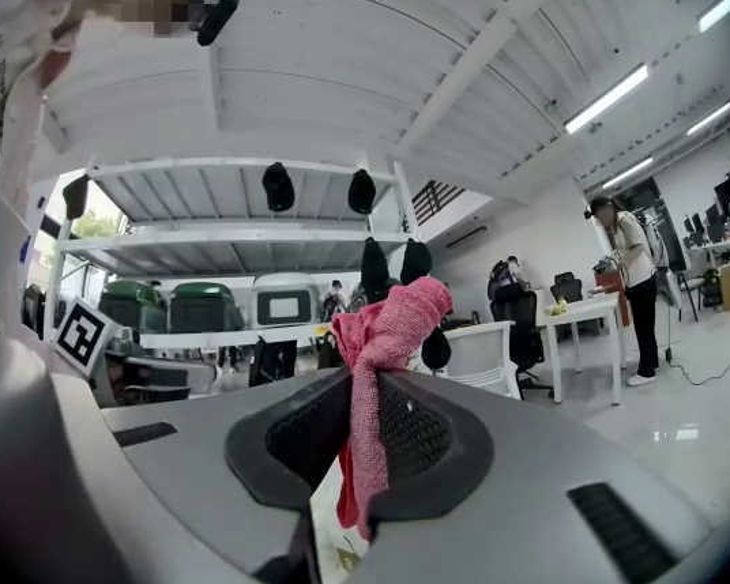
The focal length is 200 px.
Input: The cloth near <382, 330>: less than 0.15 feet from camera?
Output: no
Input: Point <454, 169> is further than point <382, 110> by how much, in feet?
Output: 2.6 feet
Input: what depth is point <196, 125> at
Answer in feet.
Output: 3.8 feet
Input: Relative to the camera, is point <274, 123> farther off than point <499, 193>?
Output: no
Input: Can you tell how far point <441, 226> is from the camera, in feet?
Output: 13.8 feet
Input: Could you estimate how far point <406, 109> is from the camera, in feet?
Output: 5.1 feet
